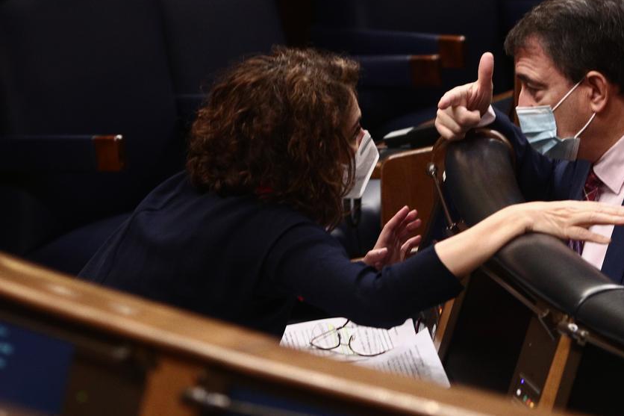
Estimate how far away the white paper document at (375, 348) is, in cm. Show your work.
Opposite edges: (280, 340), (449, 382)
Real span: about 27.7 cm
Span in the image = sqrt((449 - 280)^2 + (382 - 340)^2) = 174 px
Focal length: about 7530 px
Depth = focal length * real span / span in the image = 7530 * 27.7 / 174 = 1198.7 cm
